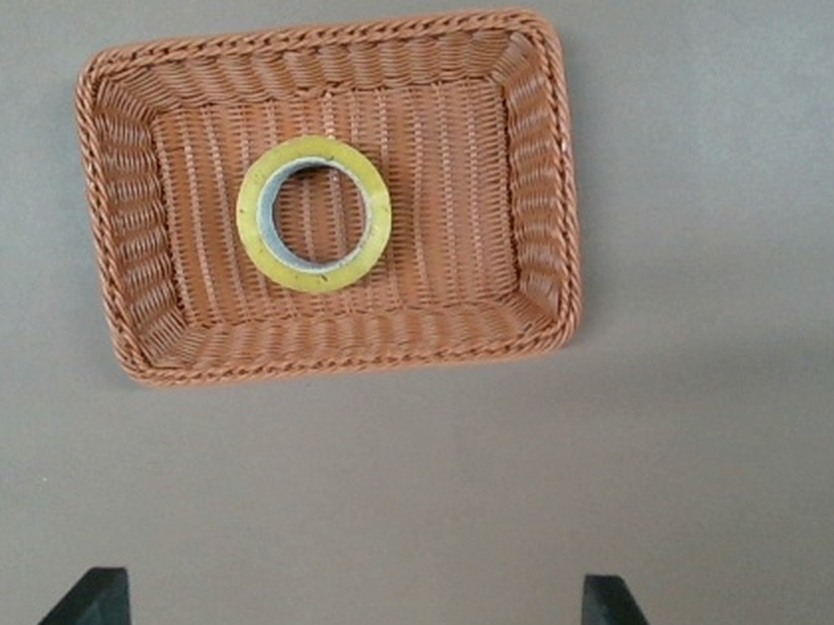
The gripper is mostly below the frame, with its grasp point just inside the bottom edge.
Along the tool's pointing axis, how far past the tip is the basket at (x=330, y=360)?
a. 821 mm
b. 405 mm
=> b.
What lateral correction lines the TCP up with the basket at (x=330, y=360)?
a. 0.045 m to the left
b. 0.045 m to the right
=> a.
